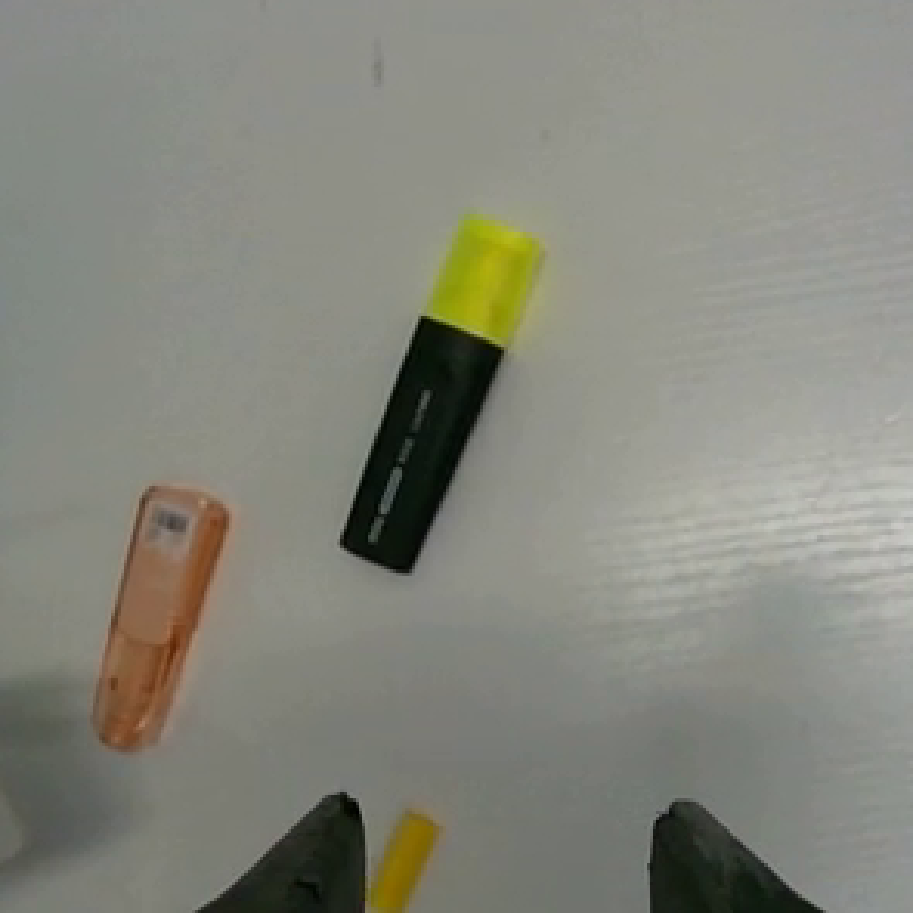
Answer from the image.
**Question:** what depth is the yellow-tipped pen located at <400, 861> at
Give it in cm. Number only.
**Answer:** 37.2

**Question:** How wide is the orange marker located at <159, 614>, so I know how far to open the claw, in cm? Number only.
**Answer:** 2.5

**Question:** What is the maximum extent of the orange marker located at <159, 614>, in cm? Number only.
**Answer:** 8.5

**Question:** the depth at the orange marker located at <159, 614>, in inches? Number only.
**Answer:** 14.8

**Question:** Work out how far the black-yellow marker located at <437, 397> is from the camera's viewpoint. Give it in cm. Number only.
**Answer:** 35.3

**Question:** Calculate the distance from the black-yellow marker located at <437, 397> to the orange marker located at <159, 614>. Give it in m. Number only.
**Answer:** 0.110

